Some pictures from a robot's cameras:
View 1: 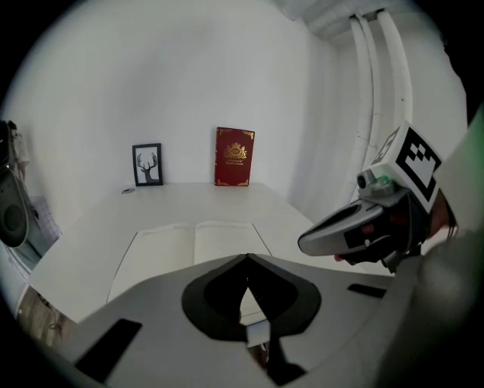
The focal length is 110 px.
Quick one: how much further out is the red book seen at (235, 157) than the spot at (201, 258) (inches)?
13.1 inches.

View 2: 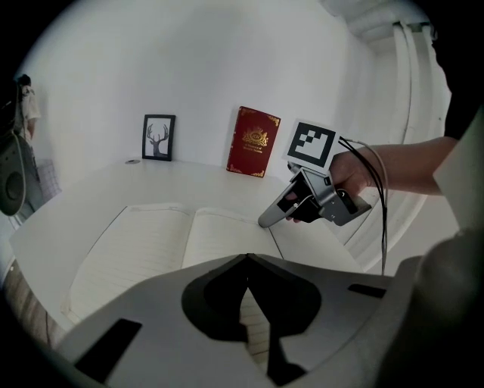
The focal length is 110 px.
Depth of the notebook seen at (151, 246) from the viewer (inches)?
5.0 inches.

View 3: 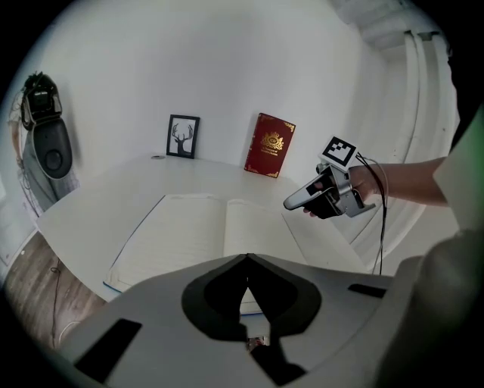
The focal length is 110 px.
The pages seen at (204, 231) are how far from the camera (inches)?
7.3 inches.

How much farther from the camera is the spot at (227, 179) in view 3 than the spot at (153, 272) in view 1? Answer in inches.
10.5 inches.

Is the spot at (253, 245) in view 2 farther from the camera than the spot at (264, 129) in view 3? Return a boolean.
False

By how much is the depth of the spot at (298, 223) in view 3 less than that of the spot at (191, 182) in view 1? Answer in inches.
11.0 inches.

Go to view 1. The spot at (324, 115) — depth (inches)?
22.8 inches.

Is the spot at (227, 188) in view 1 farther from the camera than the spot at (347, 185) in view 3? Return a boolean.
True

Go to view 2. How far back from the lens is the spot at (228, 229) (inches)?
7.8 inches.

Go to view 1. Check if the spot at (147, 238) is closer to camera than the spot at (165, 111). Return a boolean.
True

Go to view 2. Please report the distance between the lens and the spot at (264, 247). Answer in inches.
7.1 inches.

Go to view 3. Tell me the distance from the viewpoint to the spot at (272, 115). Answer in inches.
17.2 inches.

